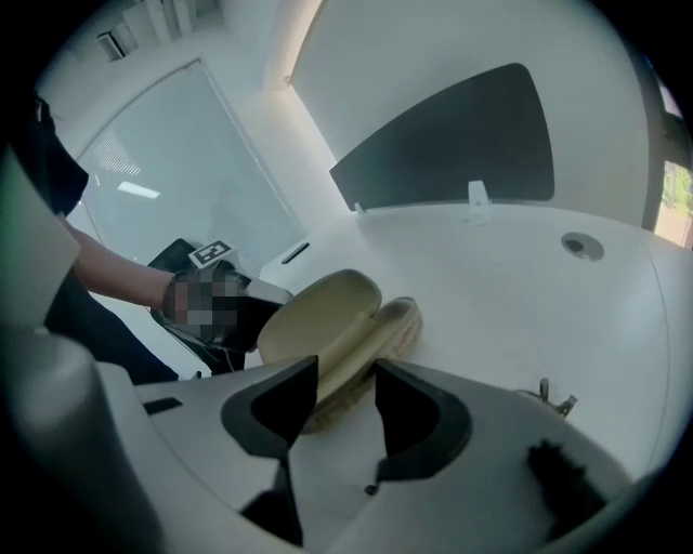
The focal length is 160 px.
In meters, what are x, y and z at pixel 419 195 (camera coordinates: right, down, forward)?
(0.208, -0.237, 0.422)

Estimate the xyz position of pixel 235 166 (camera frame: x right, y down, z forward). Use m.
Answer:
(-0.647, -0.640, 0.722)

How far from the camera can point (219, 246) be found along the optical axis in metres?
0.222

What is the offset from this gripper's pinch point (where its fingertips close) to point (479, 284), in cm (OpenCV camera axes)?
(16.6, -4.4, 6.0)

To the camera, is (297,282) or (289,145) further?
(289,145)

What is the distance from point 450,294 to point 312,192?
3.274ft

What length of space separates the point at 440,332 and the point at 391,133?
47.4 centimetres

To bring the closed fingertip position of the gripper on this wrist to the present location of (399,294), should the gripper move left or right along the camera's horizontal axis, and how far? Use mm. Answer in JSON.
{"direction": "right", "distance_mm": 80}

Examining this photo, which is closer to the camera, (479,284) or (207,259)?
(479,284)

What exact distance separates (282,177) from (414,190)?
798mm

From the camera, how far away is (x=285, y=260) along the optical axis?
737mm

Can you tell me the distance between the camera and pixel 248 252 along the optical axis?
891mm

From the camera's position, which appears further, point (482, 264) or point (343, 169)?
point (343, 169)

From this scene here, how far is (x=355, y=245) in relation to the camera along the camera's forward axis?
458 millimetres

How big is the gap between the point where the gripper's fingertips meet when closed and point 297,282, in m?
0.381

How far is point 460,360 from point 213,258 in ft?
1.050

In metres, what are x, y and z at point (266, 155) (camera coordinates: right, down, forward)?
(-0.476, -0.718, 0.770)

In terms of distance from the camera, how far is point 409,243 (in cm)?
31.8

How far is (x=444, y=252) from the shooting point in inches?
9.62

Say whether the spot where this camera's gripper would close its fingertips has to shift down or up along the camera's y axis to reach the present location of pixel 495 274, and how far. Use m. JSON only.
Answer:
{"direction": "up", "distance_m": 0.056}

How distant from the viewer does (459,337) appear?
0.136 meters

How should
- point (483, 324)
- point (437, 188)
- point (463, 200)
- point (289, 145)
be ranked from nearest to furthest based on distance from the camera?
point (483, 324) < point (463, 200) < point (437, 188) < point (289, 145)

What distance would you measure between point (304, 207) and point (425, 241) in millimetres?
855

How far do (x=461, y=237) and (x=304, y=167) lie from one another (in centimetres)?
98.2

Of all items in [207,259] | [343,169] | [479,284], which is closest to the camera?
[479,284]

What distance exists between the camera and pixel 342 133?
0.668m

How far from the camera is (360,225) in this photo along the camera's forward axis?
1.930ft
